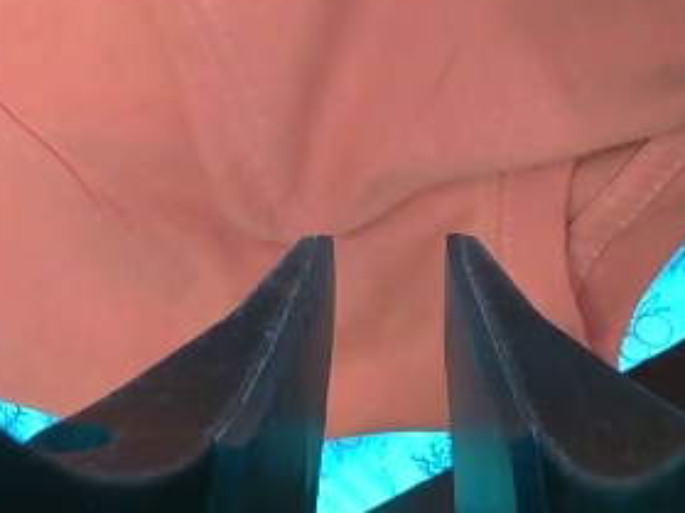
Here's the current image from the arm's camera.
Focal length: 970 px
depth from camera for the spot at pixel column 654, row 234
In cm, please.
23.8
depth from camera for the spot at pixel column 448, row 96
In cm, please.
23.4
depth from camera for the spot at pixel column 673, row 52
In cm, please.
21.4
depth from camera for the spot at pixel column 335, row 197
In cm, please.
25.4
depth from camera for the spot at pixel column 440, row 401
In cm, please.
28.3
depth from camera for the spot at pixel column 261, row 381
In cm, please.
9.1
